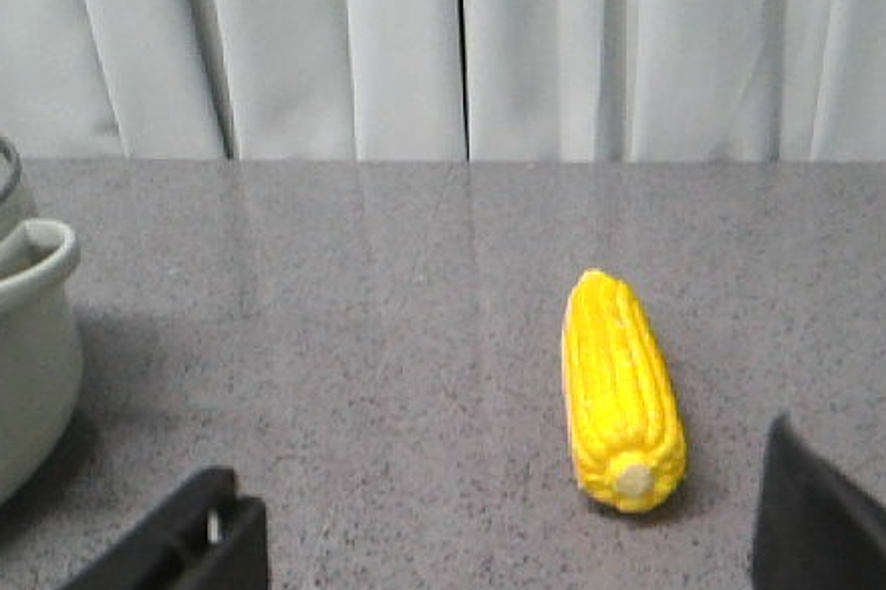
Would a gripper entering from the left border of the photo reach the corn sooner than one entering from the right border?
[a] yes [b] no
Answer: b
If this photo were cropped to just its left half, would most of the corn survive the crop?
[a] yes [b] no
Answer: b
